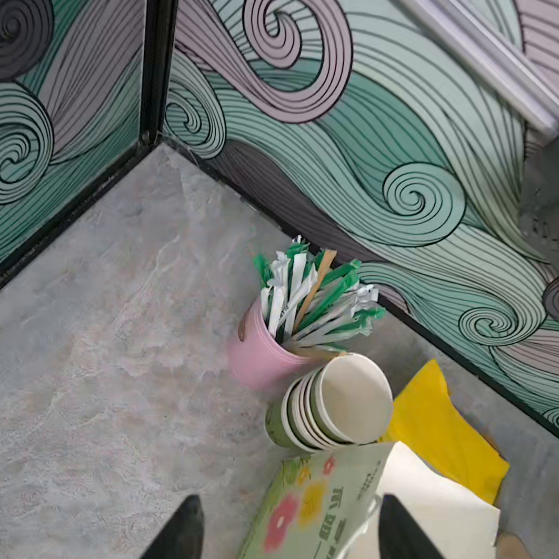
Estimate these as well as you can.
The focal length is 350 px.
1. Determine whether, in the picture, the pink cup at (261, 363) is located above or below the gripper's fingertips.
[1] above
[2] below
1
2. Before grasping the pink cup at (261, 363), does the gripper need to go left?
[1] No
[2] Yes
2
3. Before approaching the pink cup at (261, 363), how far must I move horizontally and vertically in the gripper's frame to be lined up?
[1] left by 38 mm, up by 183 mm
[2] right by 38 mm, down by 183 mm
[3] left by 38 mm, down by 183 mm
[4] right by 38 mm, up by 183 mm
3
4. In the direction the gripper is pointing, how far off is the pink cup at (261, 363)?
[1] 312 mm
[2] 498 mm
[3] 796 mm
1
